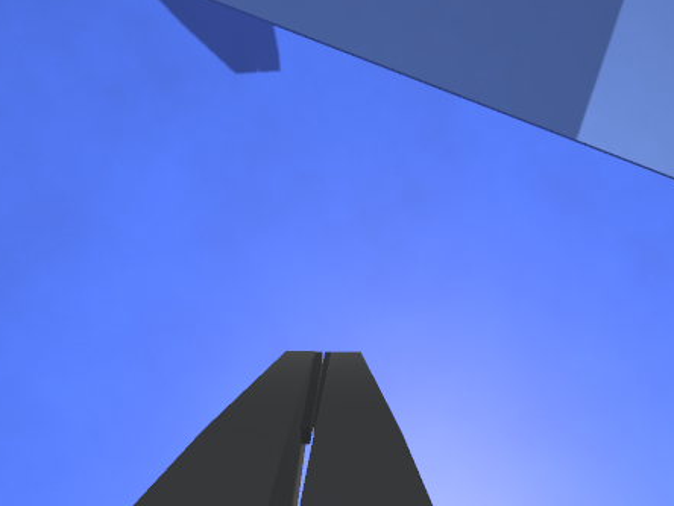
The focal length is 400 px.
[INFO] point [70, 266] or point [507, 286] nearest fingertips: Point [507, 286]
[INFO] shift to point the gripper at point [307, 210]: Left: 1.6 centimeters and up: 1.4 centimeters
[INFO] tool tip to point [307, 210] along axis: 9.1 centimeters
